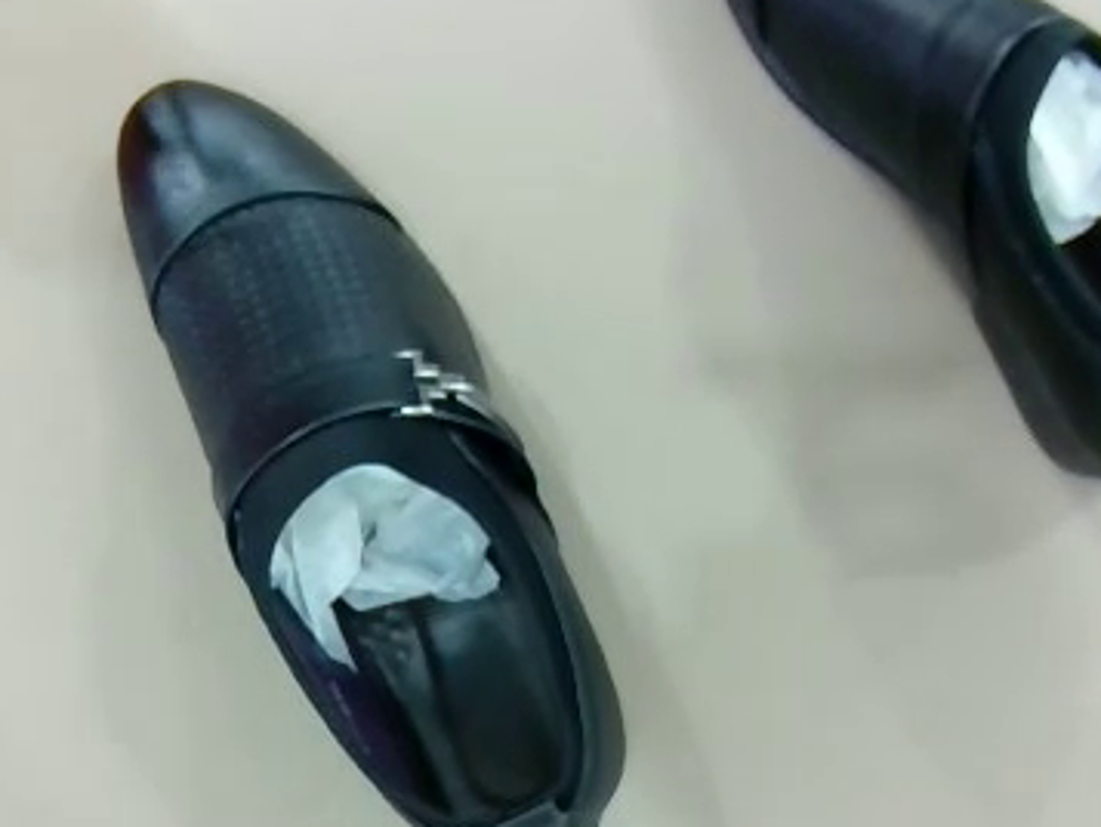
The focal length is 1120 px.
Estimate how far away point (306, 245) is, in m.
0.32
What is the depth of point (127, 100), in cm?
37.8
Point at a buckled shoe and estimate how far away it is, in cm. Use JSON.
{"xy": [309, 316], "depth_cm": 30.3}
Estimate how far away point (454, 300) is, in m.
0.35
